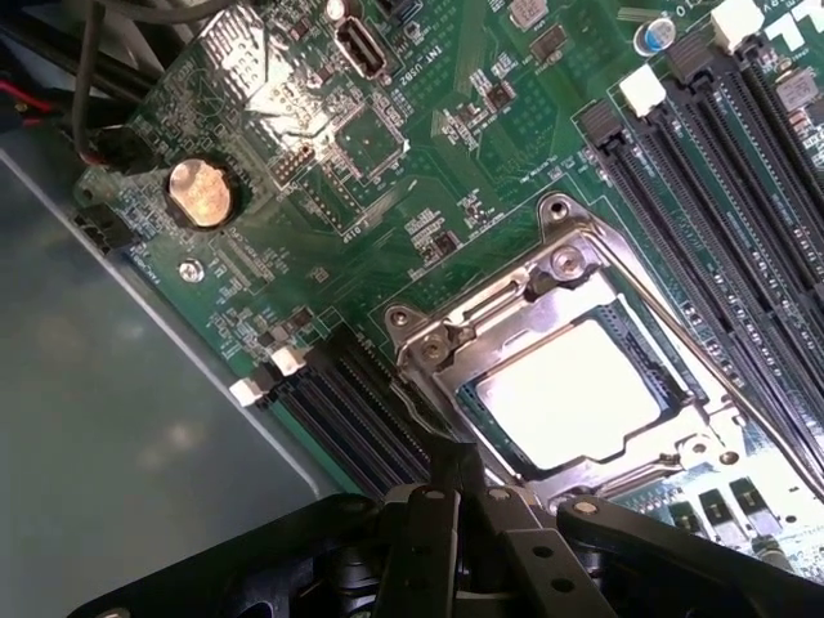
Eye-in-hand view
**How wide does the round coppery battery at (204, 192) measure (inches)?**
0.8 in, roughly.

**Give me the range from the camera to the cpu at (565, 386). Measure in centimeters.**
Roughly 14.6 cm from the viewpoint.

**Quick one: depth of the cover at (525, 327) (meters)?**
Maybe 0.142 m.

